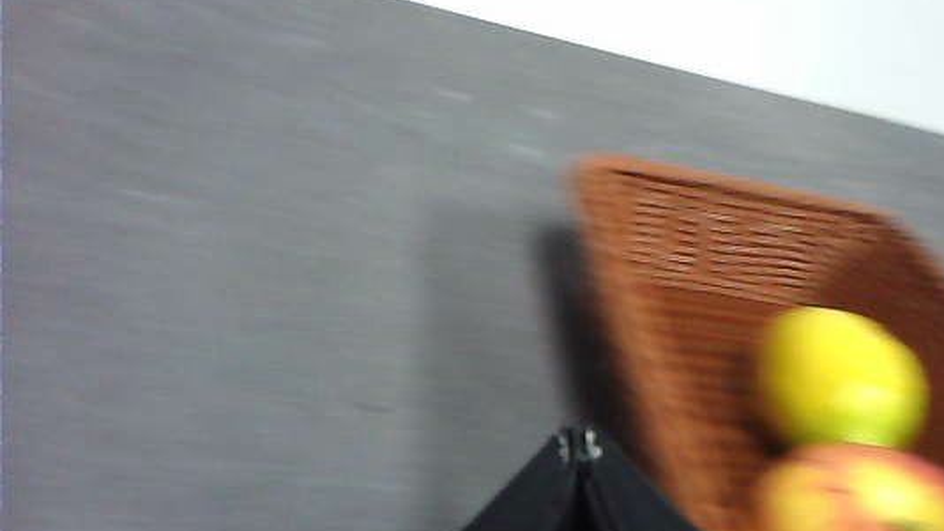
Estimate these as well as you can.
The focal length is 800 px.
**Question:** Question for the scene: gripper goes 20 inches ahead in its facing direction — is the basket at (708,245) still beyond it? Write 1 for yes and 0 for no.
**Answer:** 0

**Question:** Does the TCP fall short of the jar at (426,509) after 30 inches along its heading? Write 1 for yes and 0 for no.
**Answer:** Not in frame

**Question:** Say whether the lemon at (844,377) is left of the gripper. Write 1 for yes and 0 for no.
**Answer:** 0

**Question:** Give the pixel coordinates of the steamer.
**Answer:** Not in frame

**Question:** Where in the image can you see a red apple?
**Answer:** (884,530)

